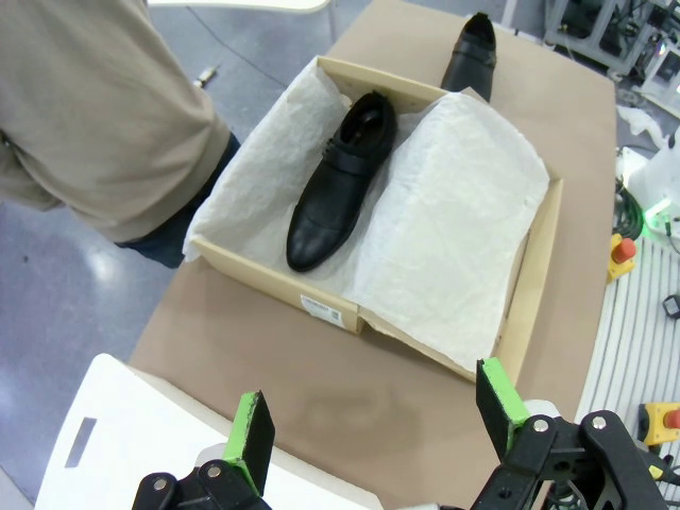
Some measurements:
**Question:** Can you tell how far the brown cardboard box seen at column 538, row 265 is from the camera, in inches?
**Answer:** The depth is 19.1 in.

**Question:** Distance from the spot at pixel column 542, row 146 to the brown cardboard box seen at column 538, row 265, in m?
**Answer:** Around 0.248 m.

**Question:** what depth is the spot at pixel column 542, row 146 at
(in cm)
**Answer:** Around 59.2 cm.

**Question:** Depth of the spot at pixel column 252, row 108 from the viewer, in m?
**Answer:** Approximately 1.792 m.

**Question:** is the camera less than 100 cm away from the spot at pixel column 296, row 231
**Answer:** yes

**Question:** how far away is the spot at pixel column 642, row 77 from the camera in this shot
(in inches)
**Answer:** That's 69.7 in.

